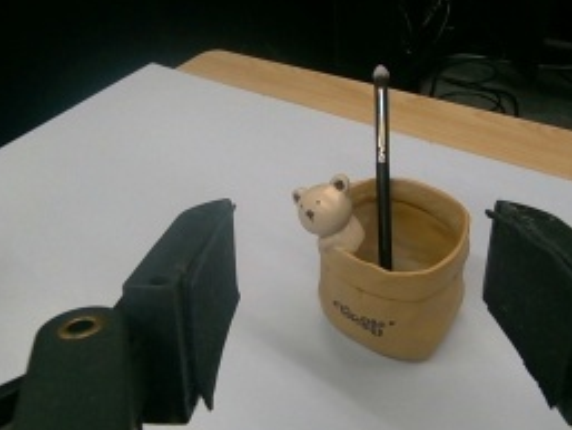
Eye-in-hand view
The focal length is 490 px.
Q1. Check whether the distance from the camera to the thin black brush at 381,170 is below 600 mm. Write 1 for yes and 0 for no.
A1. 1

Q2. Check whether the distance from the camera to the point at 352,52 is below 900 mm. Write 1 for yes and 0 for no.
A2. 0

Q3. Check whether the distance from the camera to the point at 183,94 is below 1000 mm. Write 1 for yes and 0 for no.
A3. 1

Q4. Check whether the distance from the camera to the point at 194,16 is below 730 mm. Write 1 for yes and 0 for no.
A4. 0

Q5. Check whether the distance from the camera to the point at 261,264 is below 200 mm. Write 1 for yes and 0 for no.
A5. 0

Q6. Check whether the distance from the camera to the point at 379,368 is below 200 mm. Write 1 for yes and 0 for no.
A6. 0

